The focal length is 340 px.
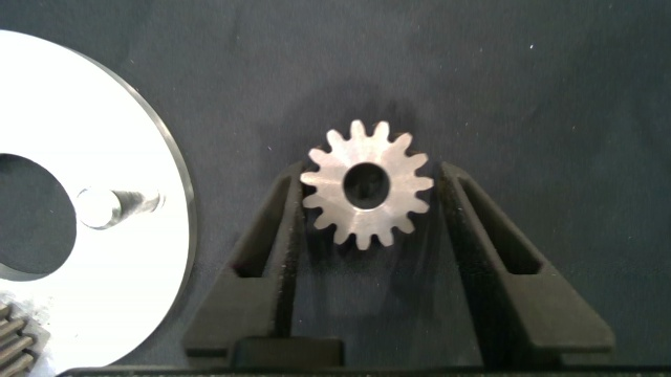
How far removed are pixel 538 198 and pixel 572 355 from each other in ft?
0.276

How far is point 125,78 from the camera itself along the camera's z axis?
0.421 feet

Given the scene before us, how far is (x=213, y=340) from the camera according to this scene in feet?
0.207

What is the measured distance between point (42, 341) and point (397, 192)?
15.6 centimetres

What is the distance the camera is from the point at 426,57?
0.125 meters

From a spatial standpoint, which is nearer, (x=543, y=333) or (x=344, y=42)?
(x=543, y=333)

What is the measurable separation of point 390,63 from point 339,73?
0.064 ft

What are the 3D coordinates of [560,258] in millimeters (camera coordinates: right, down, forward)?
(89, 28, 137)

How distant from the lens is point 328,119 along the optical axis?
0.423ft

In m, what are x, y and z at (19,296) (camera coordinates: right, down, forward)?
(-0.128, 0.043, 0.135)

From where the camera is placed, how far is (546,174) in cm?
13.1

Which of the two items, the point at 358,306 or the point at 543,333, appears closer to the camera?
the point at 543,333

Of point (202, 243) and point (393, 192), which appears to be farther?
point (202, 243)

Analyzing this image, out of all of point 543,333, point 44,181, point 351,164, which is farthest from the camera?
point 44,181

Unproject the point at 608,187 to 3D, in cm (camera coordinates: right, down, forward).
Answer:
(10.5, 0.0, 13.2)

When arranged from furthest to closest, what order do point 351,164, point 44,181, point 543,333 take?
1. point 44,181
2. point 351,164
3. point 543,333

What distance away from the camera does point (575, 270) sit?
13.8 cm

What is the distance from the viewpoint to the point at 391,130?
0.129 m

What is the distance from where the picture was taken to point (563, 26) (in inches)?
4.83

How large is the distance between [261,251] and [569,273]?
126 millimetres

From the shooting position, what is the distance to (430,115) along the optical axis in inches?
5.06

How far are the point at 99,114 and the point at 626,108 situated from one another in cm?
19.5

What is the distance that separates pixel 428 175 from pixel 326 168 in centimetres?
4.3
